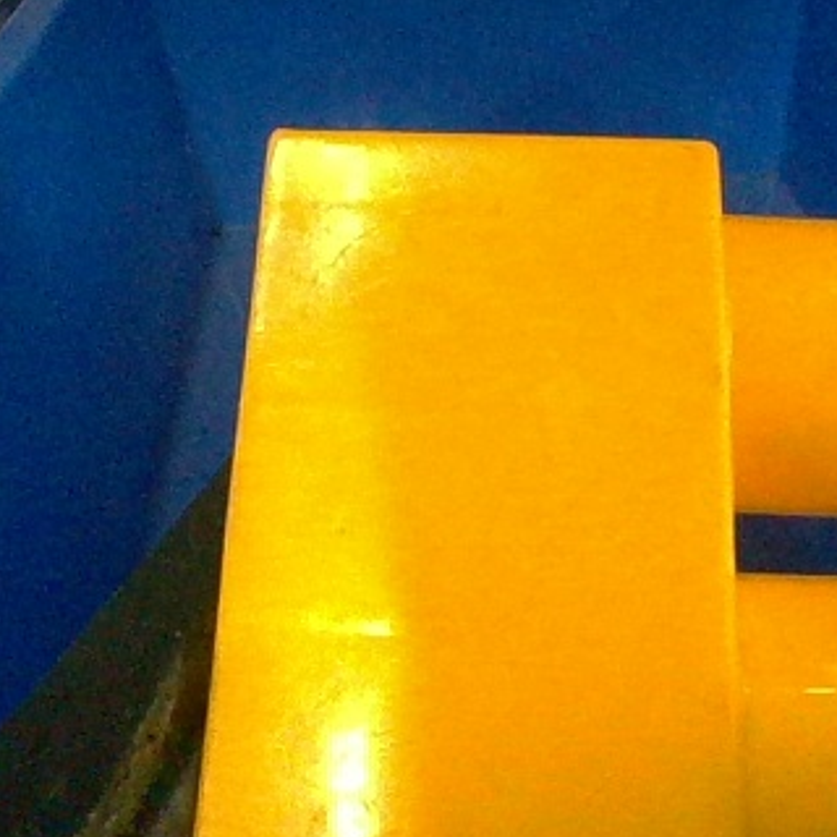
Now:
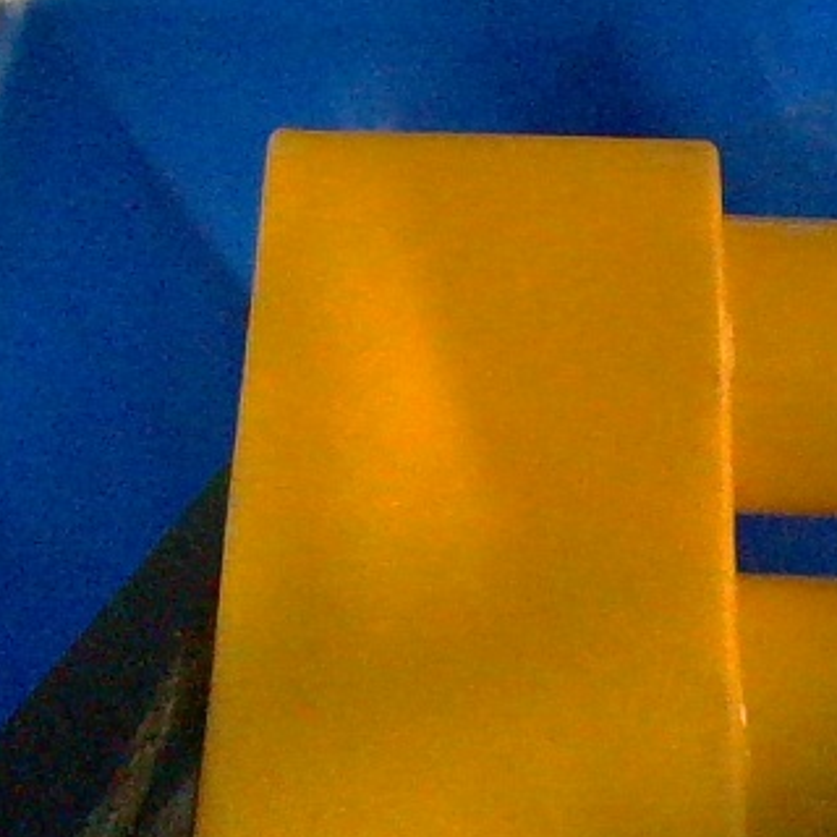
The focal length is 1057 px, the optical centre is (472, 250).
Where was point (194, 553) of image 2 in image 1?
on the gripper
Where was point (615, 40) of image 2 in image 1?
[572, 83]
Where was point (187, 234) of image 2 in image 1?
[187, 146]
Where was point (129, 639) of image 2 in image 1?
on the gripper
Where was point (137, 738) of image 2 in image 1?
on the gripper
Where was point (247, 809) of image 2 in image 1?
on the gripper
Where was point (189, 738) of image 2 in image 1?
on the gripper
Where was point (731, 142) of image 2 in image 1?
hidden
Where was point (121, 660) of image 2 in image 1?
on the gripper
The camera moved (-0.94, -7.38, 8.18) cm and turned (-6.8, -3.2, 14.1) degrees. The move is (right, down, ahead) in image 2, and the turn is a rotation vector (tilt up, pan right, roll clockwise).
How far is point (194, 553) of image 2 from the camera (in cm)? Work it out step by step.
Match in image 1: it moves with the camera, so can't triangulate
Estimated depth ≈ 7.4 cm
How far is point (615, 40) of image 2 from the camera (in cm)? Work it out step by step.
Match in image 1: (572, 83)
Lens distortion: small
Without the rotation = (572, 83) rotated by (6.8, 3.2, -14.1) degrees = (574, -76)
Parallax in y = -76 - 40 = -116 px
Pixels from centre = -76 - 250 = -326 px
Depth = (focal length × move down - pixels from centre × move ahead) / parallax = (1057 × (-7.38) - (-326) × 8.18) / (-116) = (-7800.66 - (-2666.68)) / (-116) = -5133.98 / (-116) = 44.3 cm
